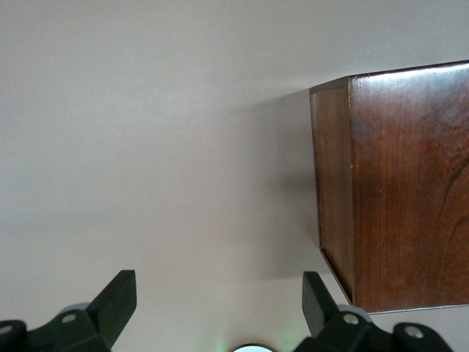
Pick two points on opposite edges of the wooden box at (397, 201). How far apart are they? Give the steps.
Real span ~ 33.6 cm
Opposite edges: (389, 71), (404, 308)
Span in pixels = sqrt((404 - 389)**2 + (308 - 71)**2) = 237 px
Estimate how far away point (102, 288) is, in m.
0.668
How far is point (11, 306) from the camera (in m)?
0.684
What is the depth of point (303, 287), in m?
0.162
